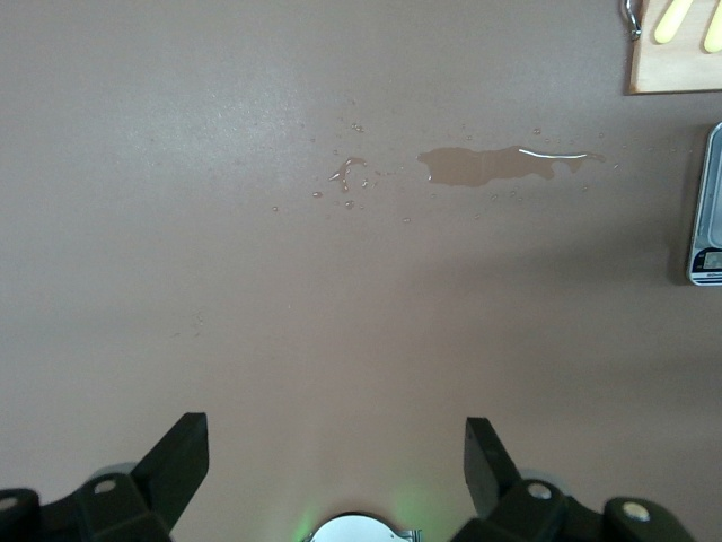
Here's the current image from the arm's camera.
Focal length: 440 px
Along the camera's viewing axis, the surface at (216, 487) is 688 mm out.
Of the surface at (170, 525) and the surface at (627, 286), the camera is farther from the surface at (627, 286).
Comparing the surface at (205, 470) and the surface at (599, 138), the more distant object is the surface at (599, 138).
The camera depth at the spill located at (496, 166) is 547 mm.
